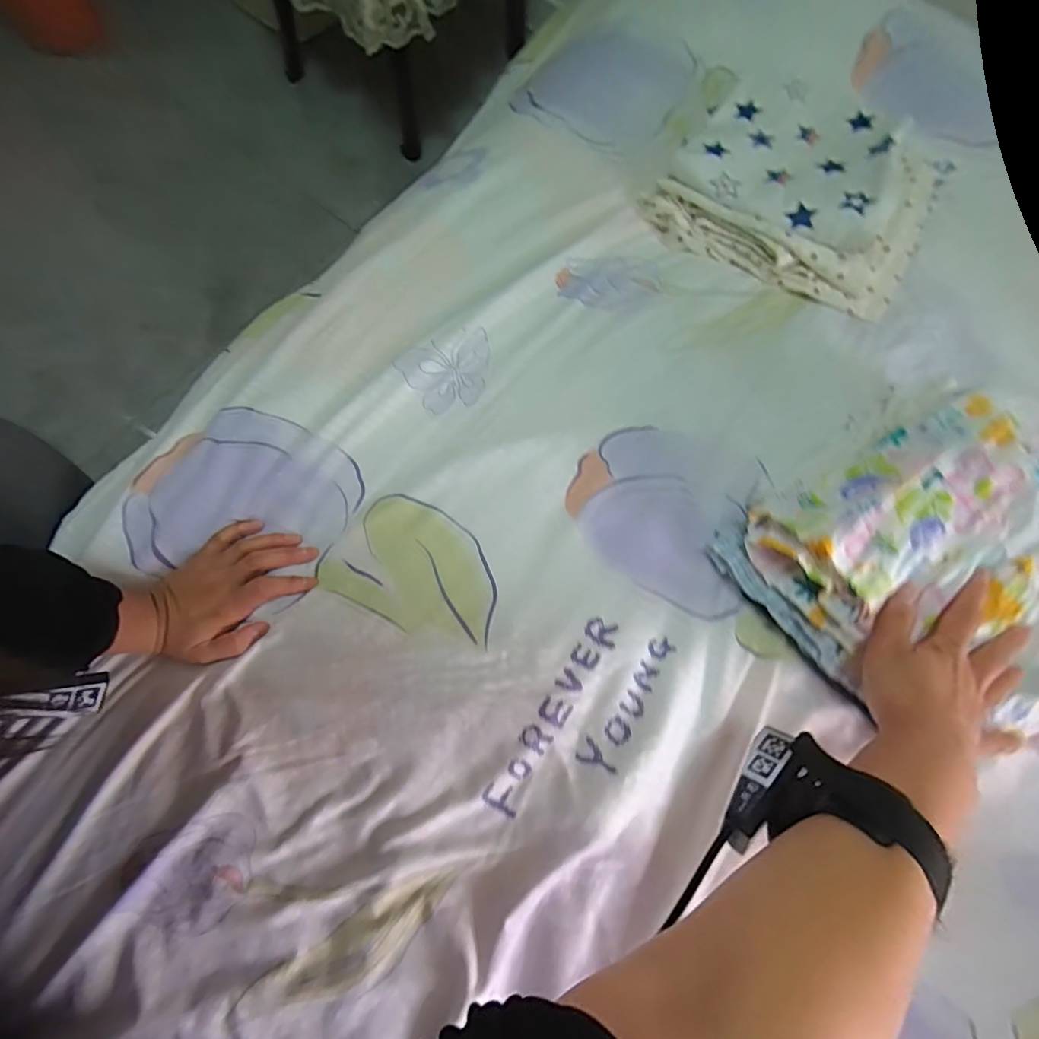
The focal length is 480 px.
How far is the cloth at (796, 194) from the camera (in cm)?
47.4
